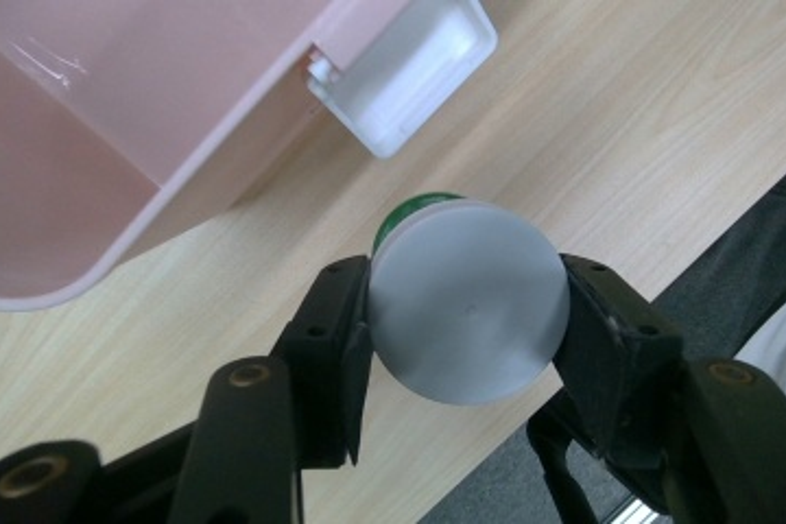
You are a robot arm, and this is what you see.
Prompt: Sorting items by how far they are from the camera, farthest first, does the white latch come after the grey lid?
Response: No.

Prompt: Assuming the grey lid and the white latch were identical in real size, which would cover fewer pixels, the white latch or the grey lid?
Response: The white latch.

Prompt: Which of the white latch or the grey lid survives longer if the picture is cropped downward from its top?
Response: The grey lid.

